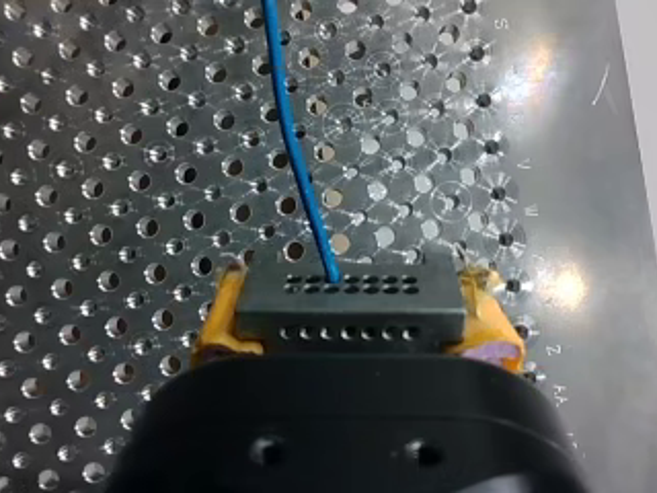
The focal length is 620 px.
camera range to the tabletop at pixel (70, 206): 27.9 centimetres
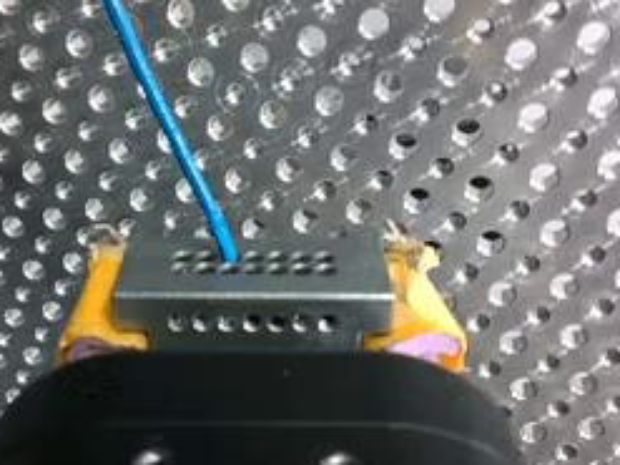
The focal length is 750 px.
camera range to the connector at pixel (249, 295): 10.9 centimetres
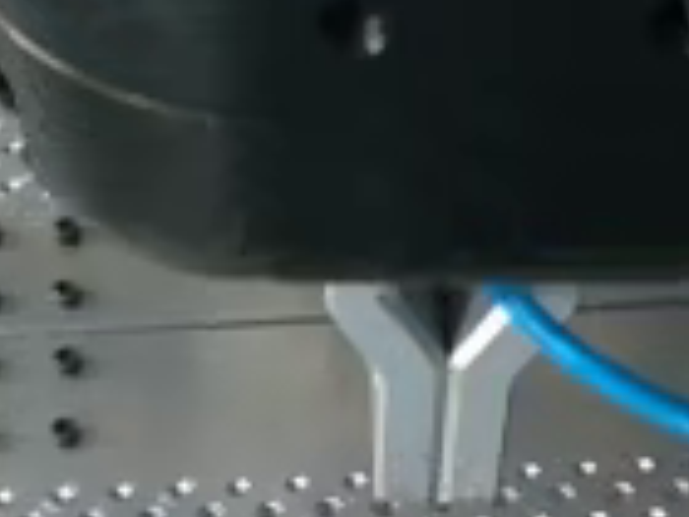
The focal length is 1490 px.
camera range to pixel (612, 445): 52.2 centimetres
